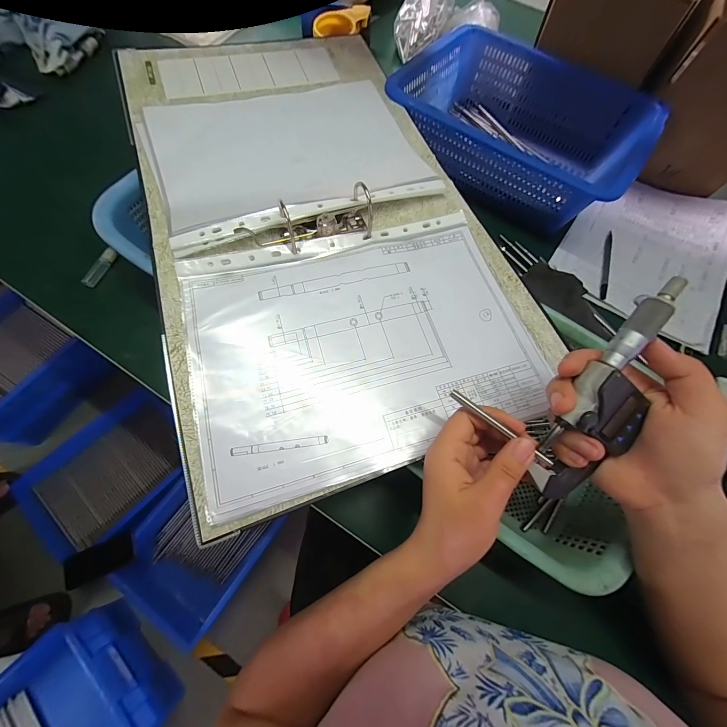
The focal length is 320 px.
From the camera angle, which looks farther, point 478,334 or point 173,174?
point 173,174

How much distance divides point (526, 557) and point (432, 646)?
95 millimetres

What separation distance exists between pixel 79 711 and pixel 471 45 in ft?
4.668

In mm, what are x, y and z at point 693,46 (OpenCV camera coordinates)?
(421, -404, 404)

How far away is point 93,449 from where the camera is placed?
0.900 metres

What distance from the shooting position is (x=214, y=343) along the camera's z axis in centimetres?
27.8

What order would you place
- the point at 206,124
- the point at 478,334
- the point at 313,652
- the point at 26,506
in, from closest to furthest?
the point at 313,652 → the point at 478,334 → the point at 206,124 → the point at 26,506

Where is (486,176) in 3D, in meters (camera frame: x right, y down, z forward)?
(0.180, -0.272, 0.462)

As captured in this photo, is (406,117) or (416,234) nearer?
(416,234)

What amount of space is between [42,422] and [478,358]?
122.5 cm

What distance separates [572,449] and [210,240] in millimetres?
353

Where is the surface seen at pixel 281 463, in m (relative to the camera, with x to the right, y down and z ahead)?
(-0.064, 0.077, 0.245)

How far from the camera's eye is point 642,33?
419 mm

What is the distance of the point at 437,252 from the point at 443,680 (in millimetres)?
342

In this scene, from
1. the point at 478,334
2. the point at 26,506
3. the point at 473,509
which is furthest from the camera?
the point at 26,506

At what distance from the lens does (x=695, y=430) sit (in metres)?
0.186

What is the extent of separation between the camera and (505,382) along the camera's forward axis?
0.281 meters

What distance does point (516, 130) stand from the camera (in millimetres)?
553

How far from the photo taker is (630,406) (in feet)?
0.671

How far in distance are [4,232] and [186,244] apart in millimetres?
665

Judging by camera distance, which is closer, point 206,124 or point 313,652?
point 313,652

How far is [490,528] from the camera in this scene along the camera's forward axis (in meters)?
0.192

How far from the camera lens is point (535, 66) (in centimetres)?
49.1
